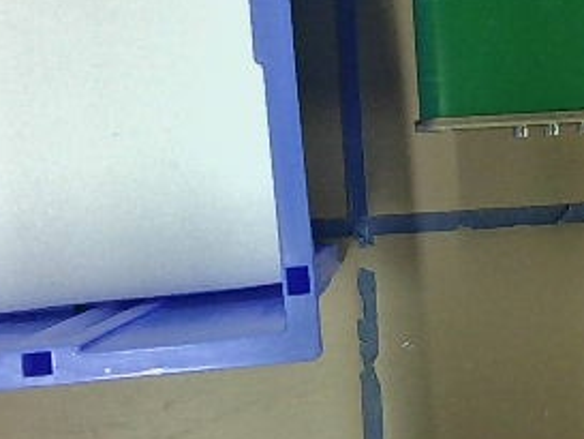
1. How far does the surface at (475, 108) lie from the point of view of this shot (millimeters)?
approx. 416 mm
2. Can you measure the surface at (210, 103) to the surface at (26, 412) (millimeters)?
approx. 182 mm
3. How far are the surface at (187, 313) and the surface at (486, 427) from each other (millimeters)?
approx. 163 mm
4. What is the distance between the surface at (475, 108) and the surface at (56, 328), measured point to point (millimeters)?
approx. 198 mm
5. Out of the surface at (56, 328) and the surface at (33, 384), which one is the farther away?
the surface at (56, 328)
